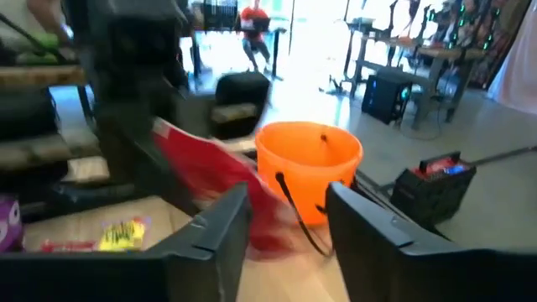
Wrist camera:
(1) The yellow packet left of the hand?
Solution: Yes.
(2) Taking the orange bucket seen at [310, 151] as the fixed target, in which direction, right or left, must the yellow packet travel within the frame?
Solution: Right.
